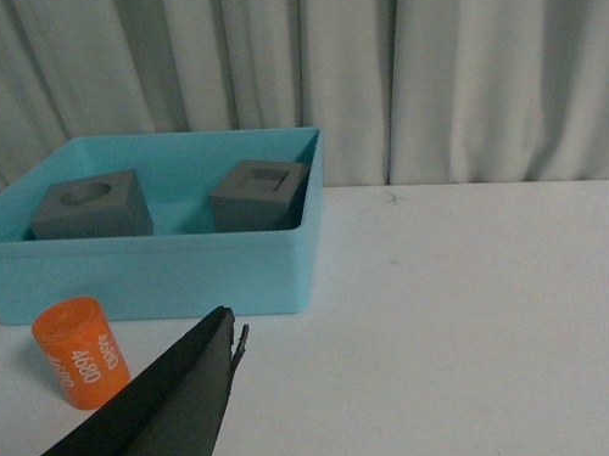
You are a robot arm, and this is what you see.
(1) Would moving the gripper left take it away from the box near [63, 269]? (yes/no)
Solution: No
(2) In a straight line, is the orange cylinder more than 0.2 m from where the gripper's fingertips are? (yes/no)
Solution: Yes
